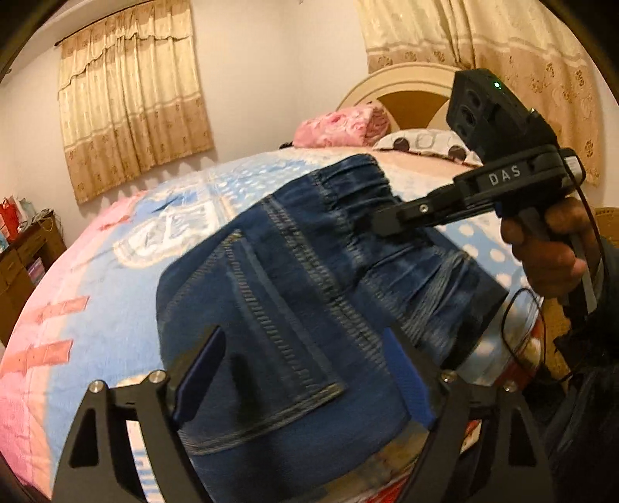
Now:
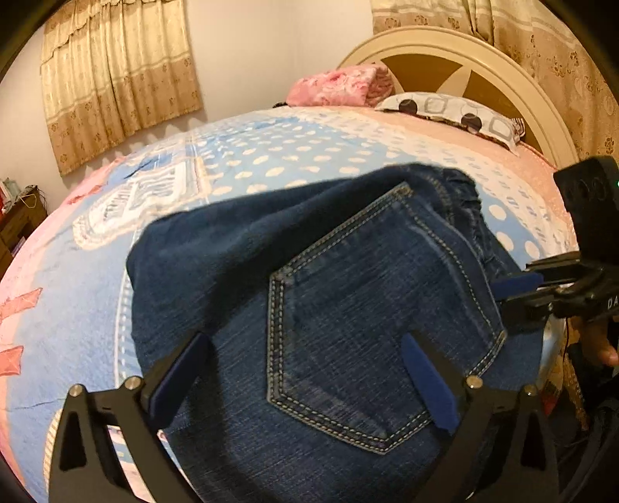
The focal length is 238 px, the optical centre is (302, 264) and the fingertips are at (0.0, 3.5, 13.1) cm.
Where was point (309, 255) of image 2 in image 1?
[313, 264]
